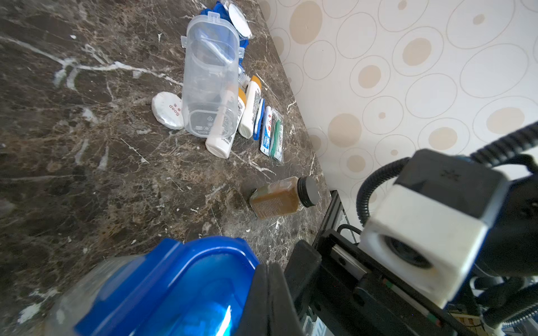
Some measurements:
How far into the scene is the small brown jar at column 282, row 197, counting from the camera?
28.2 cm
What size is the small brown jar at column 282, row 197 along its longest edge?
11.1 cm
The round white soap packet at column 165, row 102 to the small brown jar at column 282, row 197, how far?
19.7 cm
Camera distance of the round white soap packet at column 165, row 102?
23.4 cm
